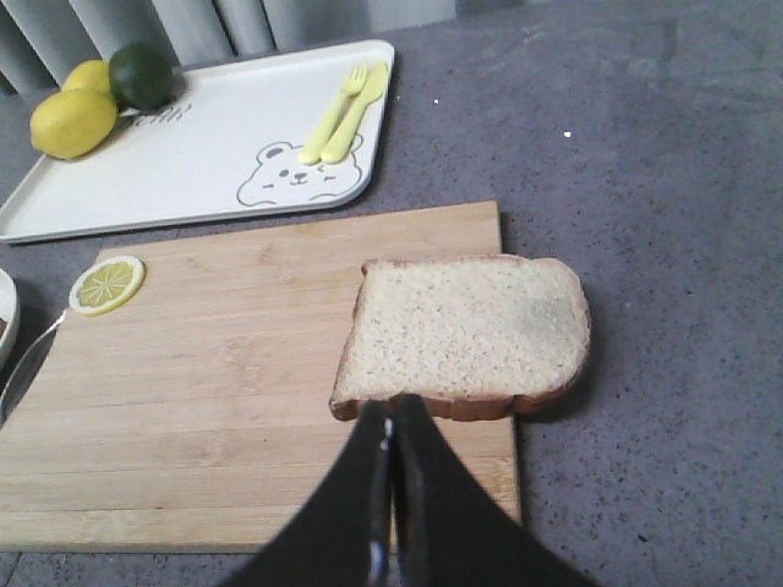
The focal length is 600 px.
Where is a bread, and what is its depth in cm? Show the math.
Pixel: (482, 335)
Opposite edges: (349, 337), (589, 337)
Apparent span = 589 − 349 = 240 px
Actual span ≈ 13.4 cm
Depth = focal length × actual span / apparent span = 600 × 13.4 / 240 = 33.5 cm
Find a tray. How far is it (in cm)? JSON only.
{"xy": [213, 155], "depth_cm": 59.0}
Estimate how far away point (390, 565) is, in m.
0.081
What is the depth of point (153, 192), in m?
0.568
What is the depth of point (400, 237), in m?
0.429
